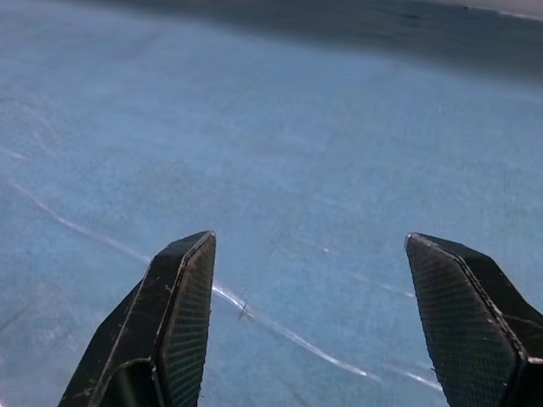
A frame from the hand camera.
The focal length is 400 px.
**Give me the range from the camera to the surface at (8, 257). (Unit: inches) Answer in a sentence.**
Seen from the camera, the surface at (8, 257) lies at a depth of 7 in.

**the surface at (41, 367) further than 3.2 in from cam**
yes

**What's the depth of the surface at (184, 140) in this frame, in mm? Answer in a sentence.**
From the lens, the surface at (184, 140) is about 241 mm away.

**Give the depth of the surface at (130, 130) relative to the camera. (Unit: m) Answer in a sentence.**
The surface at (130, 130) lies at roughly 0.25 m from the camera.

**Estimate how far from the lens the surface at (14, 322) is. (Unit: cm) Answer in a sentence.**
Measured from the camera, the surface at (14, 322) is 15 cm away.

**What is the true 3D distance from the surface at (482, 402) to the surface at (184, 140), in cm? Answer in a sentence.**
The segment joining the surface at (482, 402) and the surface at (184, 140) has a length of 21 cm.

